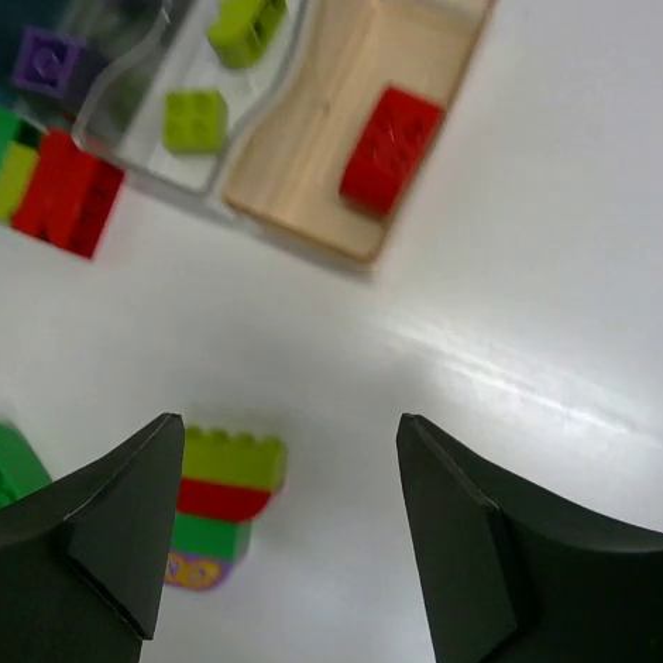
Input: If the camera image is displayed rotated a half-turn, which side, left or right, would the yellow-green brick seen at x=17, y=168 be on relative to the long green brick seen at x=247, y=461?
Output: Right.
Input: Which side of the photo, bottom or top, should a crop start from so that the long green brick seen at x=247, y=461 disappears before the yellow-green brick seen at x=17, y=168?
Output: Bottom.
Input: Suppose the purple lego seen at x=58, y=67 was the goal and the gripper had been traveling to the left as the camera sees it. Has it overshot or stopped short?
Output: Stopped short.
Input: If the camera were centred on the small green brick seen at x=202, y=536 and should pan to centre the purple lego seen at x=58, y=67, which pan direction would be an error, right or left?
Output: Right.
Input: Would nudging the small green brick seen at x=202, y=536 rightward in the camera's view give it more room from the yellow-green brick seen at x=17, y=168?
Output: Yes.
